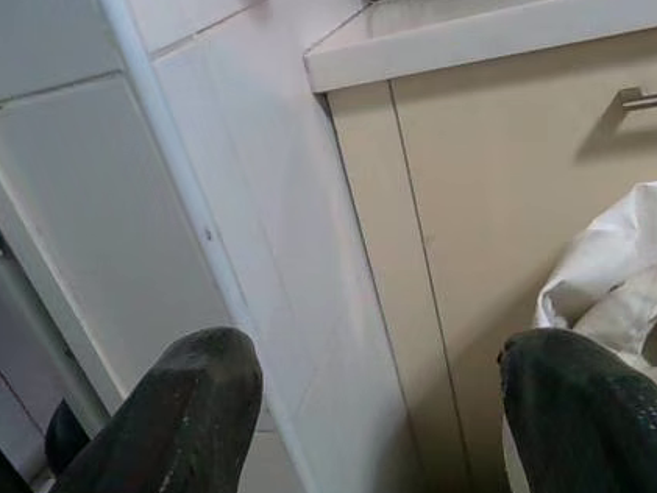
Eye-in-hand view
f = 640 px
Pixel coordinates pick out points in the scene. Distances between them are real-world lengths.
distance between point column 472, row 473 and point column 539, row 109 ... 43.8 cm.
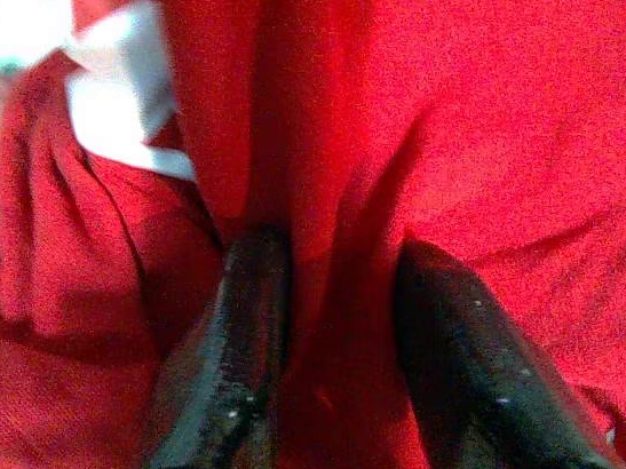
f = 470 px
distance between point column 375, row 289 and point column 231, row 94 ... 4.5 cm.
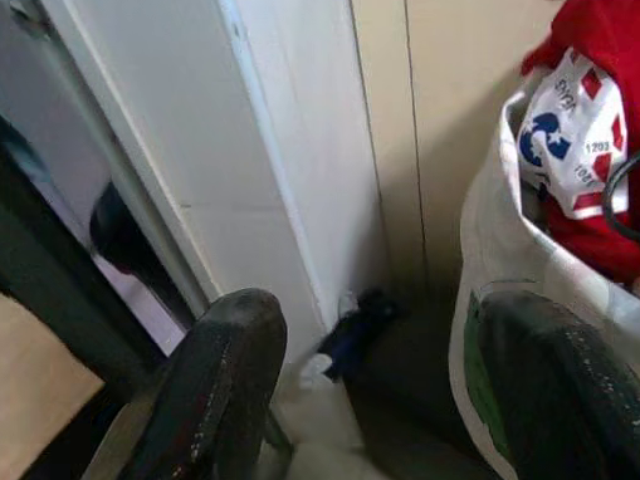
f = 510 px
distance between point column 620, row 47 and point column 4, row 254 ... 46.6 cm.
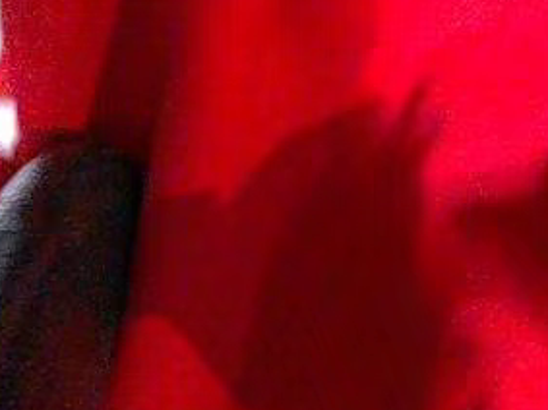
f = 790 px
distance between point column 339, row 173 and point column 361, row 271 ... 1.3 cm.
